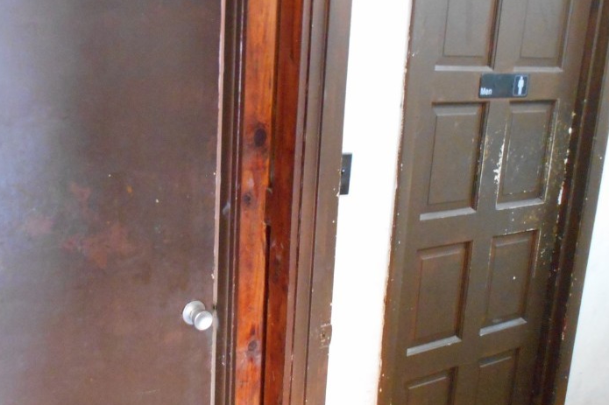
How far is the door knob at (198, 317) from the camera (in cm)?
180.9
